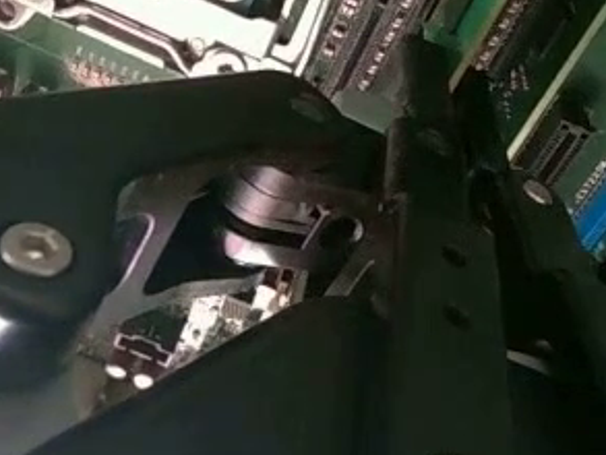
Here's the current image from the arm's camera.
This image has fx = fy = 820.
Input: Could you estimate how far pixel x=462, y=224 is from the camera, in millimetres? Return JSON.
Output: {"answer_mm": 102}
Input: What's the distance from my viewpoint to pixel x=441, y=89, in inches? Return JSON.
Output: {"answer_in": 5.5}
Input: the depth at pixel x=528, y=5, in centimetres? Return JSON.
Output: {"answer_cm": 16.1}
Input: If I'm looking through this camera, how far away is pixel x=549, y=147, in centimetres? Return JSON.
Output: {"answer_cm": 17.4}
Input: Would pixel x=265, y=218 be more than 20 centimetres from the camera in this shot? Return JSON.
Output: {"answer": false}
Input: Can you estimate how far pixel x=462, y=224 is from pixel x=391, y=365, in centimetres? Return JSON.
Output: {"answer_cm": 3.1}
